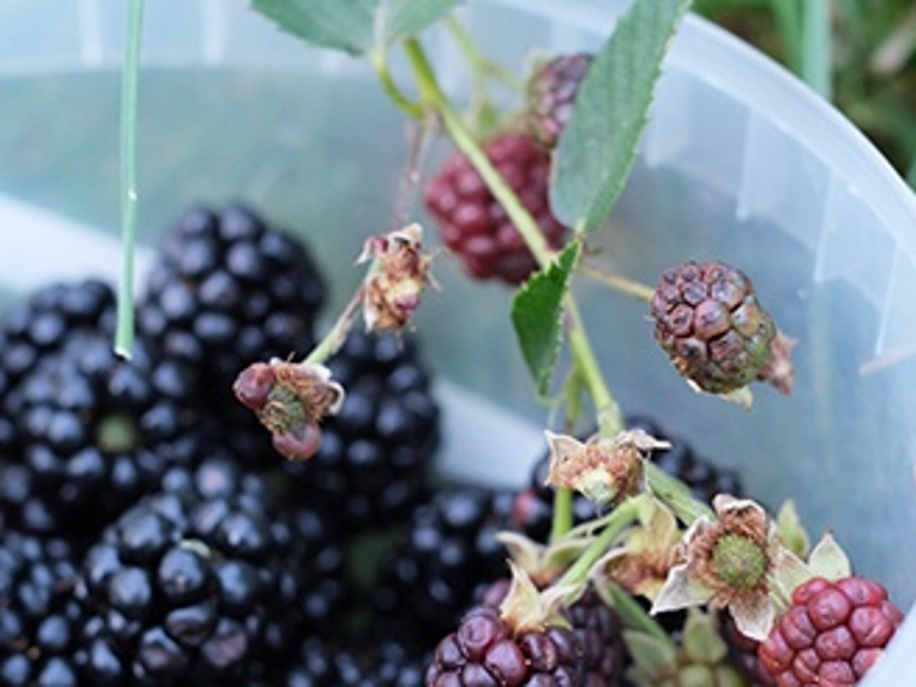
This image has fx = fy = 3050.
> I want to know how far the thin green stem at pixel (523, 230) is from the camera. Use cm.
approx. 34.4 centimeters
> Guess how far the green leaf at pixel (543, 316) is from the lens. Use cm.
approx. 32.4 centimeters
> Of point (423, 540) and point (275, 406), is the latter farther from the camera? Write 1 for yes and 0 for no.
0
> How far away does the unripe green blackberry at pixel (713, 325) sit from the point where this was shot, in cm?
approx. 31.4 centimeters
